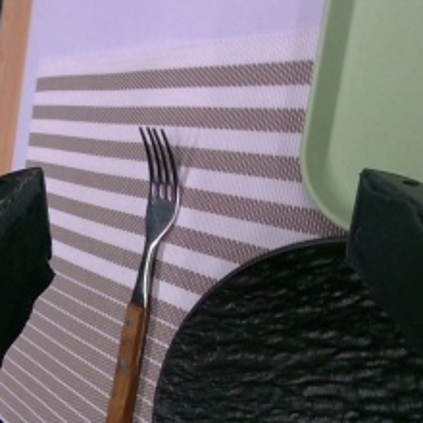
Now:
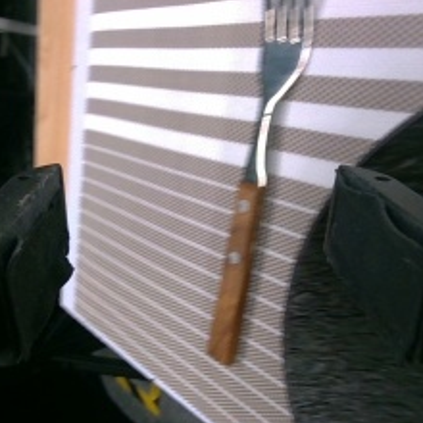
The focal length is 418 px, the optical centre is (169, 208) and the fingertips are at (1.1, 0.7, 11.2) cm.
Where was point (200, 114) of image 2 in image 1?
[104, 242]
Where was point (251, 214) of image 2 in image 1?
[136, 329]
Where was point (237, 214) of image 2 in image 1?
[125, 329]
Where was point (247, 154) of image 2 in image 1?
[136, 279]
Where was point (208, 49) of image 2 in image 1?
[111, 192]
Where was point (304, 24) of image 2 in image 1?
[175, 189]
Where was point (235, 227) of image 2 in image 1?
[124, 339]
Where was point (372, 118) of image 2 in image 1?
[217, 263]
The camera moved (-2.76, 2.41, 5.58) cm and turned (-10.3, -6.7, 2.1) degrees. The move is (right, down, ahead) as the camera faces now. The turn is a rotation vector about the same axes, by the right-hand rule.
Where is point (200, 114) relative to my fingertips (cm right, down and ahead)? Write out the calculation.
Same point in image 1: (104, 242)
Lens distortion: small
With the camera's turn undone = (104, 242) rotated by (10.3, 6.7, -2.1) degrees = (153, 168)
Shift in y = 168 - 114 = 54 px
Pixels from centre = 168 - 208 = -40 px
Depth = (focal length · move down - pixels from centre · move ahead) / shift = (418 · 2.41 - (-40) · 5.58) / 54 = (1007.38 - (-223.2)) / 54 = 1230.58 / 54 = 22.8 cm
Right of the camera = (x - centre x) · depth / focal length = (200 - 169) · 22.8 / 418 = 1.7 cm
Down from the camera = (y - centre y) · depth / focal length = (114 - 208) · 22.8 / 418 = -5.1 cm
Offset = (right, down, depth) - fingertips = (1.7, -5.1, 22.8) - (1.1, 0.7, 11.2) = (0.6, -5.8, 11.6) cm
If I closed now, would that point be between the fingertips? no
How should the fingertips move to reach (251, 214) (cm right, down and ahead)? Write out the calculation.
Same point in image 1: (136, 329)
Lens distortion: small
With the camera's turn undone = (136, 329) rotated by (10.3, 6.7, -2.1) degrees = (188, 251)
Shift in x = 188 - 251 = -63 px
Pixels from centre = 188 - 169 = 19 px
Depth = (focal length · move right - pixels from centre · move ahead) / shift = (418 · (-2.76) - 19 · 5.58) / (-63) = (-1153.68 - 106.02) / (-63) = -1259.7 / (-63) = 20.0 cm
Right of the camera = (x - centre x) · depth / focal length = (251 - 169) · 20.0 / 418 = 3.9 cm
Down from the camera = (y - centre y) · depth / focal length = (214 - 208) · 20.0 / 418 = 0.3 cm
Offset = (right, down, depth) - fingertips = (3.9, 0.3, 20.0) - (1.1, 0.7, 11.2) = (2.8, -0.4, 8.8) cm
If I closed now, would that point be between the fingertips? no
